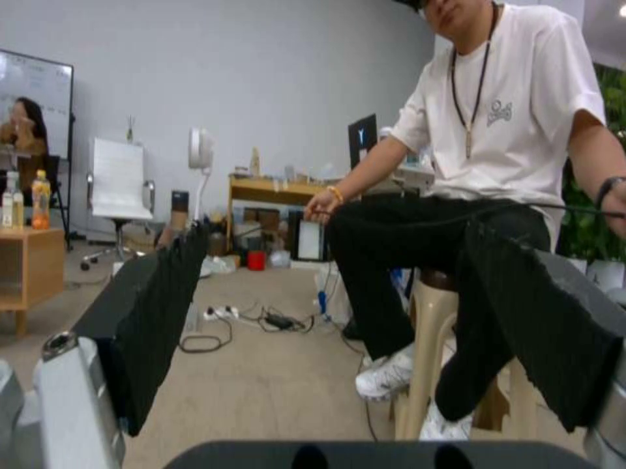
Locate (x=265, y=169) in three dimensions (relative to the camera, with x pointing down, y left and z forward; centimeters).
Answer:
(-65.7, 70.6, 457.6)

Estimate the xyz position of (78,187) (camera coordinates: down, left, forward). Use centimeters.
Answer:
(-39.0, 296.1, 396.9)

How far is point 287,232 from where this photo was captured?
13.962 feet

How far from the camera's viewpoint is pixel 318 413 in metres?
1.15

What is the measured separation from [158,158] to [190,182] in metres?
0.46

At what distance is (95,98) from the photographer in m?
3.99

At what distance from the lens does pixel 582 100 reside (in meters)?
0.72

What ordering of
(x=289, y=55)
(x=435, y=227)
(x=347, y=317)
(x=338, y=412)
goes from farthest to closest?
(x=289, y=55) → (x=347, y=317) → (x=338, y=412) → (x=435, y=227)

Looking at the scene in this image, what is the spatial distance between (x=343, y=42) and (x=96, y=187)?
141.80 inches

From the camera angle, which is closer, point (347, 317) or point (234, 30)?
point (347, 317)

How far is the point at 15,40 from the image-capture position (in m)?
3.74

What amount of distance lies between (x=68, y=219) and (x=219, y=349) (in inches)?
136.47

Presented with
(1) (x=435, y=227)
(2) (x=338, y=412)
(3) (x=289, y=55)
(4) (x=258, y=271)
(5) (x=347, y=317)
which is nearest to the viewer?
(1) (x=435, y=227)

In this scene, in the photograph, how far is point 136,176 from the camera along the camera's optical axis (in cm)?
311.3

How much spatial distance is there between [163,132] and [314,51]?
2.28m

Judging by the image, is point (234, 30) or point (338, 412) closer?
point (338, 412)

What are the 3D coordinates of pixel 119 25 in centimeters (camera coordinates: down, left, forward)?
(-193.4, 246.6, 401.5)

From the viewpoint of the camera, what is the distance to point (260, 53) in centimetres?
450.2

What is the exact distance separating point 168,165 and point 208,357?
3.31 meters

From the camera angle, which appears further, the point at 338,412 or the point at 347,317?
the point at 347,317

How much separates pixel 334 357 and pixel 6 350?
142.3 centimetres

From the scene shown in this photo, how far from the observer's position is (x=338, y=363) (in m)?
1.53

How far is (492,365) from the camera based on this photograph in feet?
2.13
